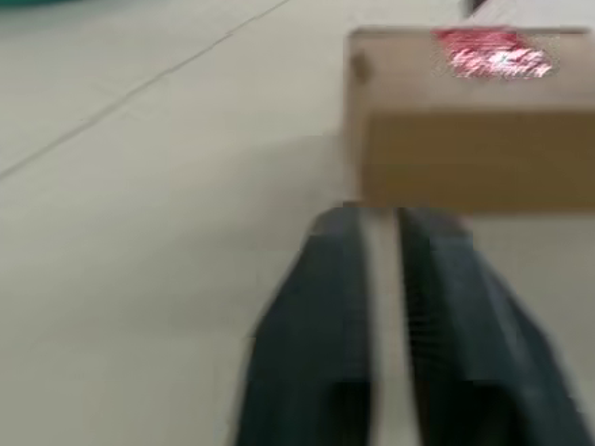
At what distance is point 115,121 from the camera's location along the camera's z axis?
0.312 meters

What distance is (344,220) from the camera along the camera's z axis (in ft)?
0.283

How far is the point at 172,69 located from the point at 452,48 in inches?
7.77

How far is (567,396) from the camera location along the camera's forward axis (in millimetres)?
61

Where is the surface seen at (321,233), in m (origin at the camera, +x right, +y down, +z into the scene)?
(0.004, 0.002, 0.083)

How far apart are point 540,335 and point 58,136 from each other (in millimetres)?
293

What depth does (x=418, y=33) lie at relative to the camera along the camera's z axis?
266 millimetres

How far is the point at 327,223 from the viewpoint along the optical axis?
0.087 meters

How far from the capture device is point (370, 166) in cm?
22.5

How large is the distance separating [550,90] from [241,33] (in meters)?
0.268

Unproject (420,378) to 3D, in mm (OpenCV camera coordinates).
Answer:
(17, 21, 72)

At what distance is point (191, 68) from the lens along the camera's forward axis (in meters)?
0.364

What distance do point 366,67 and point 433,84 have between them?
1.27 inches

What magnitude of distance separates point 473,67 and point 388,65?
0.129ft

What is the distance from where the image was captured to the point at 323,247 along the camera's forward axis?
80mm

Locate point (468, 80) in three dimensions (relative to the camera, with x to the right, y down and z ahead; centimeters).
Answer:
(7.4, -6.2, 22.4)

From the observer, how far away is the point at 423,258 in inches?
2.95
